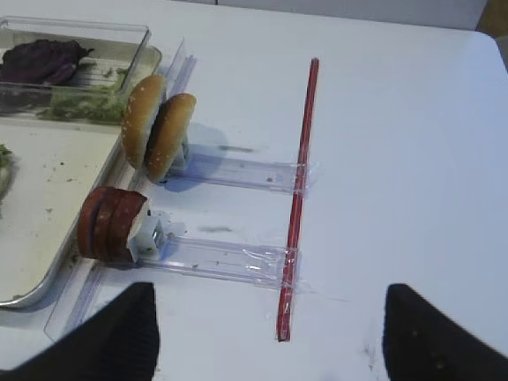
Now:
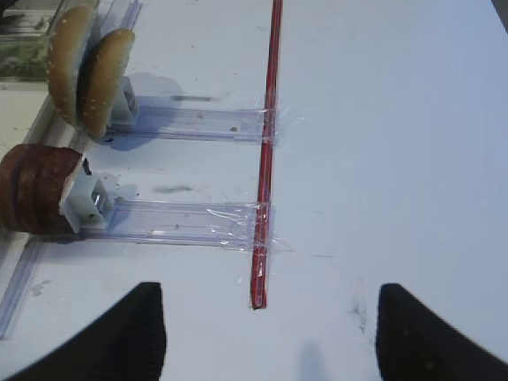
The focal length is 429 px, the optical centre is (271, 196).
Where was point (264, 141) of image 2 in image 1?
[295, 192]
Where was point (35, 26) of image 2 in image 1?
[105, 75]
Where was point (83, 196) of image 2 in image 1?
[145, 233]
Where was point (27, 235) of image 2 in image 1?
[93, 260]
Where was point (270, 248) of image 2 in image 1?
[295, 289]
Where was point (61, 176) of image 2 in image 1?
[130, 217]
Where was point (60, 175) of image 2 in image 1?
[129, 215]
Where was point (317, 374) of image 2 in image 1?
out of view
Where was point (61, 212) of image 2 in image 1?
[127, 246]
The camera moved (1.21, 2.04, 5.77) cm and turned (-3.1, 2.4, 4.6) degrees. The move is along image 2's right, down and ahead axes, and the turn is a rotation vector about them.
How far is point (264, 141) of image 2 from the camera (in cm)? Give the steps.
In image 1: (295, 192)
Lens distortion: small
Without the rotation = (295, 192) rotated by (3.1, -2.4, -4.6) degrees = (276, 168)
Shift in y = 168 − 141 = 27 px
Pixels from centre = 168 − 196 = -28 px
Depth = (focal length × move down − pixels from centre × move ahead) / shift = (429 × 2.04 − (-28) × 5.77) / 27 = (875.16 − (-161.56)) / 27 = 1036.72 / 27 = 38.4 cm
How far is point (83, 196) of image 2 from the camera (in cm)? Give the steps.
In image 1: (145, 233)
Lens distortion: small
Without the rotation = (145, 233) rotated by (3.1, -2.4, -4.6) degrees = (128, 221)
Shift in x = 128 − 83 = 45 px
Pixels from centre = 128 − 271 = -143 px
Depth = (focal length × move right − pixels from centre × move ahead) / shift = (429 × 1.21 − (-143) × 5.77) / 45 = (519.09 − (-825.11)) / 45 = 1344.2 / 45 = 29.9 cm
